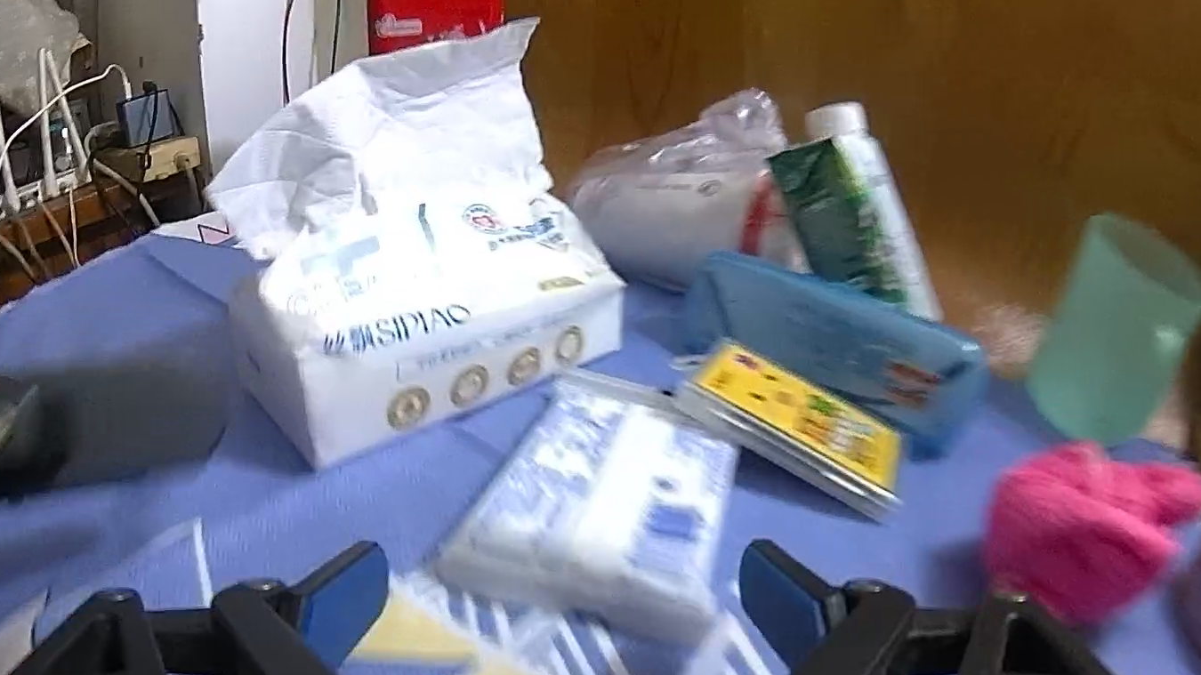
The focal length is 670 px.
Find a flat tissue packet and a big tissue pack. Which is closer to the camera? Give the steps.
Flat tissue packet: at (605, 517), depth ≈ 19.0 cm
Big tissue pack: at (436, 321), depth ≈ 22.9 cm
Comparison: 19.0 < 22.9
Closer to the camera: flat tissue packet
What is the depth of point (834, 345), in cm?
26.4
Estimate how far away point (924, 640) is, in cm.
8.1
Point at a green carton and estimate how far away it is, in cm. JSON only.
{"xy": [854, 223], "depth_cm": 27.9}
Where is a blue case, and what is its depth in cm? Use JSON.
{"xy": [836, 348], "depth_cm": 26.4}
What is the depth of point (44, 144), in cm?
51.3
